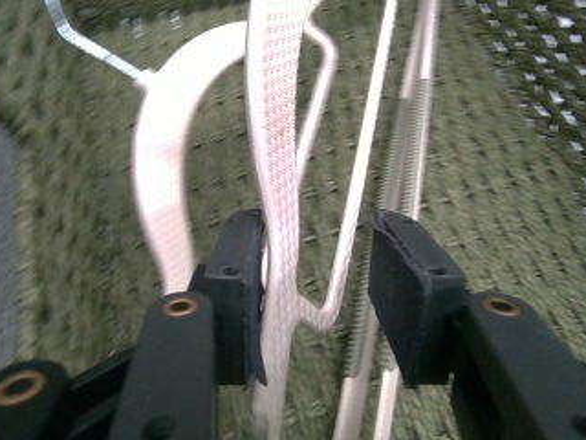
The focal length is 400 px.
In this photo, does point x=330, y=404 lie less than 43 centimetres from the point the shot was taken from? -> yes
In this photo, does point x=271, y=327 lie less than 4 centimetres from the point the shot was taken from? -> no
In this photo, does point x=97, y=175 lie less than 10 centimetres from the point the shot was taken from? -> no
